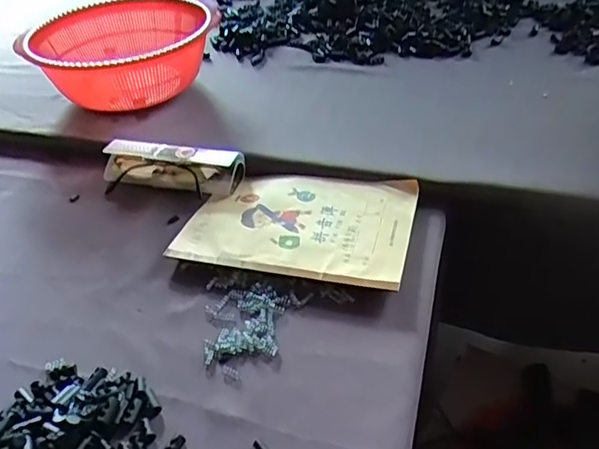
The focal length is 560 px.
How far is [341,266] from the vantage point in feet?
1.564

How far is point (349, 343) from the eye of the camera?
0.432m

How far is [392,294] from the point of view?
1.480 ft

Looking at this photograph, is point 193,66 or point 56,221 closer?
point 56,221

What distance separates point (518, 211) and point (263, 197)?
0.802 feet

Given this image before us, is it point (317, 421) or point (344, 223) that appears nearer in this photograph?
point (317, 421)

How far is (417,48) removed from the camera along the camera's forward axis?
2.631 feet

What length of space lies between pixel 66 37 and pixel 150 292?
48.0cm

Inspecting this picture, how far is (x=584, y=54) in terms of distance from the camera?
75.6 cm

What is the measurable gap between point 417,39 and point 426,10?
0.108 metres

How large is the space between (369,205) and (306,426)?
0.230m

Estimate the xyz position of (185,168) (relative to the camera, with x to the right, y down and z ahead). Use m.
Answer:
(-0.122, -0.060, 0.596)

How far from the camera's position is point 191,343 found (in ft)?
1.454

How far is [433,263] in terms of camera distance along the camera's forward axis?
1.579 ft

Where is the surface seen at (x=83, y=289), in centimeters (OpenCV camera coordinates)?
(-19.2, 5.8, 49.6)

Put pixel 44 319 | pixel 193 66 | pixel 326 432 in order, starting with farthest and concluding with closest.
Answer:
pixel 193 66, pixel 44 319, pixel 326 432

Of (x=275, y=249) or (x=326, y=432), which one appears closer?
(x=326, y=432)

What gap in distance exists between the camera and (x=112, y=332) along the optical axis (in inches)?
17.91

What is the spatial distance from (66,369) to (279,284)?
6.99 inches

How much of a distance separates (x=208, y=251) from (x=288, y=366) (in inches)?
5.37

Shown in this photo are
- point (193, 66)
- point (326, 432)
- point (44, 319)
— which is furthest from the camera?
point (193, 66)

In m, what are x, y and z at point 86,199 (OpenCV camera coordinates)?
(-0.233, -0.027, 0.610)

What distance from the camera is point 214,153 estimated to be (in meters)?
0.586
